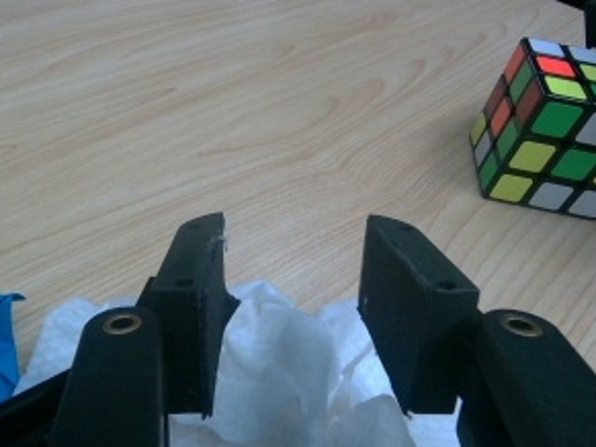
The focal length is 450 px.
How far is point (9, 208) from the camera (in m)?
0.19
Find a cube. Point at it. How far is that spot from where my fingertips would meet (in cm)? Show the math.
Where the fingertips would meet: at (291, 267), depth ≈ 11.4 cm
Cube: at (562, 150), depth ≈ 19.0 cm
Ahead = object depth − fingertip depth = 19.0 − 11.4 = 7.6 cm
Right of the fingertips ≈ 12.3 cm
Down from the fingertips ≈ -4.5 cm
Straight-line distance = √(ahead² + right² + down²) = √(7.6² + 12.3² + (-4.5)²) = 15.1 cm
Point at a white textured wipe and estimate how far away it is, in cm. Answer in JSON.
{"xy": [310, 425], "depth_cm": 11.4}
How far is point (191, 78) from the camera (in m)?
0.27
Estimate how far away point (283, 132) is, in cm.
23.9
